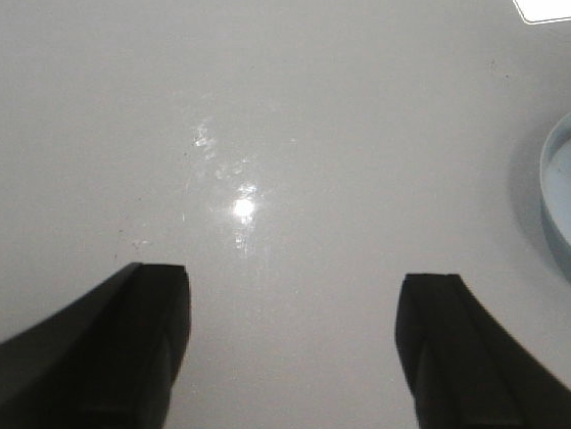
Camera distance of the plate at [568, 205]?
36.9 cm
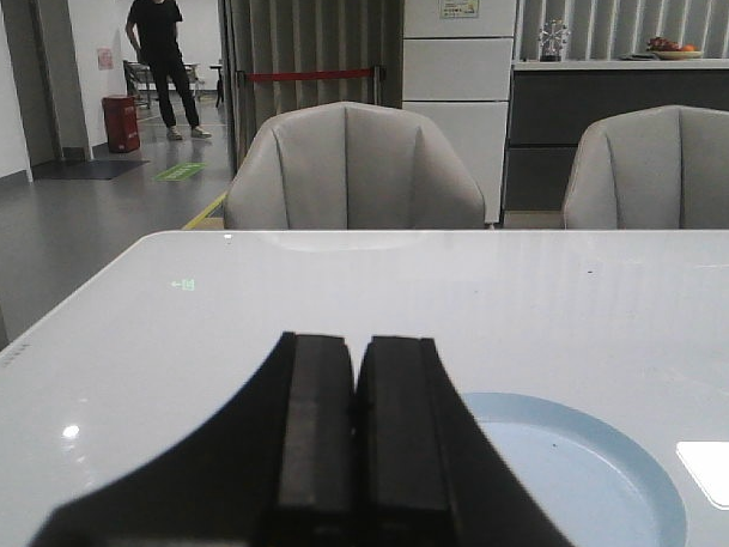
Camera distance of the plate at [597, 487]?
38.2 cm
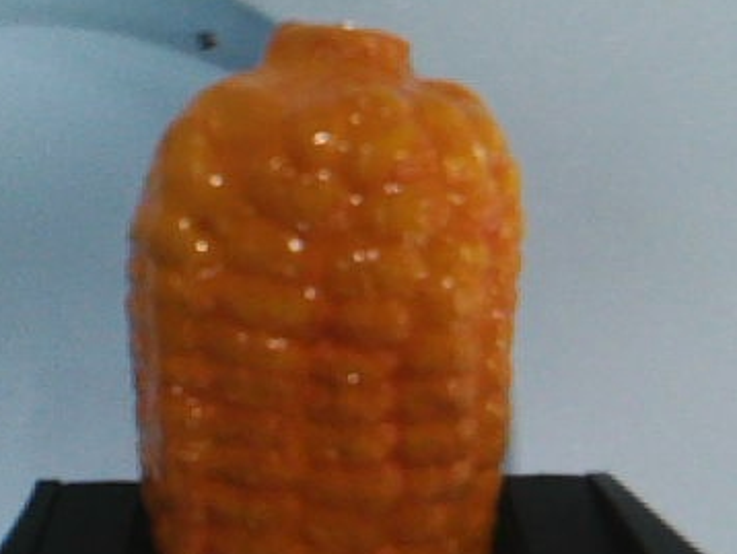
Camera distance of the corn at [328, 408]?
9.6 cm
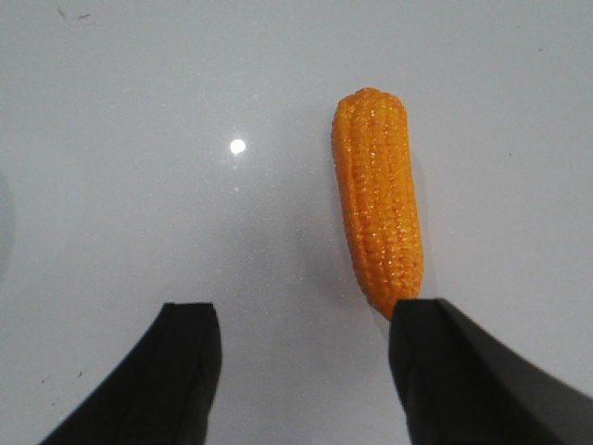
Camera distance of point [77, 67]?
35.8 cm
